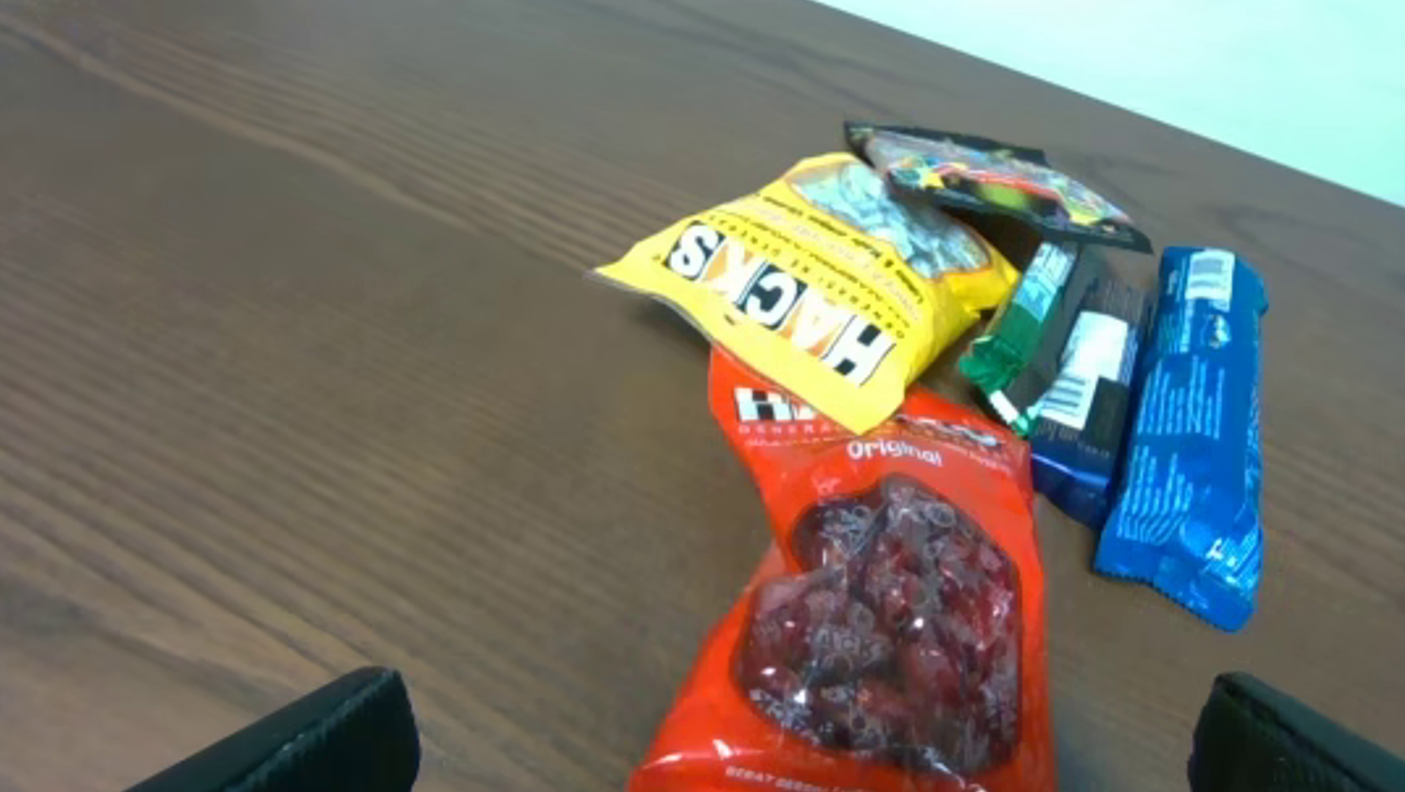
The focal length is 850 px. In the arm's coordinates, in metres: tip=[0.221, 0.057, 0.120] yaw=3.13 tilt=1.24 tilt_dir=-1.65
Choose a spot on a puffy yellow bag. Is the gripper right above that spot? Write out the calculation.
Puffy yellow bag: at (829, 279)
Spot straight below the gripper: below the image
Gap right in the image ≈ 0.025 m
Gap up in the image ≈ 0.192 m
Image right, in the arm's axes = (cos(yaw), sin(yaw)) = (cos(3.13), sin(3.13)) = (-1.000, 0.012)
Image up, in the arm's axes = (-sin(yaw), cos(yaw)) = (-0.012, -1.000)
Move = gap right * image right + gap up * image up = 0.025 * (-1.000, 0.012) + 0.192 * (-0.012, -1.000) = (-0.027, -0.192) m
New position = tip + move = (0.221, 0.057) + (-0.027, -0.192) = (0.194, -0.135) m
Length of the move = sqrt((-0.027)^2 + (-0.192)^2) = 0.194 m
Lined up (within 0.02 m)? 0.194 >= 0.02, so no
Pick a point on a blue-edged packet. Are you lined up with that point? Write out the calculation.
Blue-edged packet: at (1186, 523)
Spot straight below the gripper: below the image
Gap right in the image ≈ 0.147 m
Gap up in the image ≈ 0.126 m
Image right, in the arm's axes = (cos(yaw), sin(yaw)) = (cos(3.13), sin(3.13)) = (-1.000, 0.012)
Image up, in the arm's axes = (-sin(yaw), cos(yaw)) = (-0.012, -1.000)
Move = gap right * image right + gap up * image up = 0.147 * (-1.000, 0.012) + 0.126 * (-0.012, -1.000) = (-0.149, -0.124) m
New position = tip + move = (0.221, 0.057) + (-0.149, -0.124) = (0.072, -0.067) m
Length of the move = sqrt((-0.149)^2 + (-0.124)^2) = 0.194 m
Lined up (within 0.02 m)? 0.194 >= 0.02, so no
